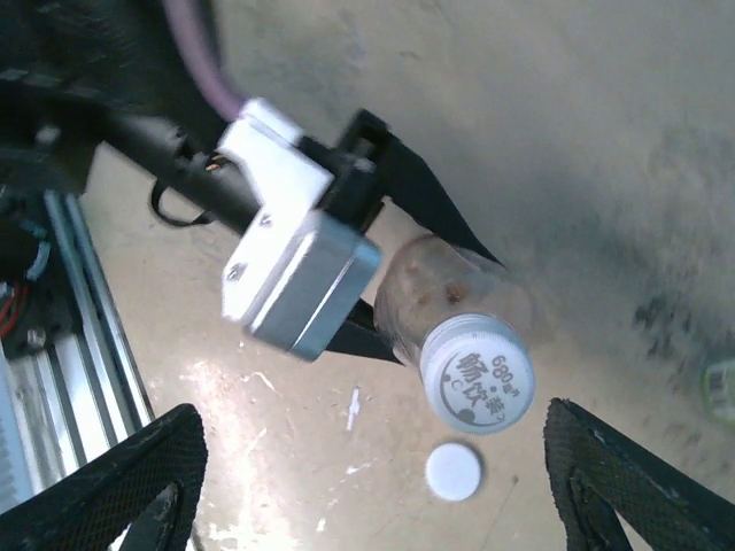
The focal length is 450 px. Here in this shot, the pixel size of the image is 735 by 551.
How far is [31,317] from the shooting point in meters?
0.41

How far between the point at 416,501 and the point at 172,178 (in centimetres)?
27.5

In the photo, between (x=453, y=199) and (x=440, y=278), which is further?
(x=453, y=199)

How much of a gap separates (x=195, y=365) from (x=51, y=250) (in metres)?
0.20

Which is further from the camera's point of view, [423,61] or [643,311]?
[423,61]

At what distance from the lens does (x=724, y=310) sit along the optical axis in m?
0.34

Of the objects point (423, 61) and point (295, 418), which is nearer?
point (295, 418)

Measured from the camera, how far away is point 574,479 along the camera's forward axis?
0.269 feet

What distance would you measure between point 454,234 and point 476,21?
373 mm

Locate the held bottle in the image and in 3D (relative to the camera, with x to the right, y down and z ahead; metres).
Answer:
(442,293), at (0.029, 0.008, 0.172)

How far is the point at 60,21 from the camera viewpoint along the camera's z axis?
122 mm

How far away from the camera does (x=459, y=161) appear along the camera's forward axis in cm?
41.4

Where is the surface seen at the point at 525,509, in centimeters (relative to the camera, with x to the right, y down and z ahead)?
(11.2, 16.8, 31.8)

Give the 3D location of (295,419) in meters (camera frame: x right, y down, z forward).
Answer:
(-0.057, 0.117, 0.359)

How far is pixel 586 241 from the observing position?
0.37m

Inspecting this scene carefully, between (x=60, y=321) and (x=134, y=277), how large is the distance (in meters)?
0.08

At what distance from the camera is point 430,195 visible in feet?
0.60

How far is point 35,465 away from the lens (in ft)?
1.23
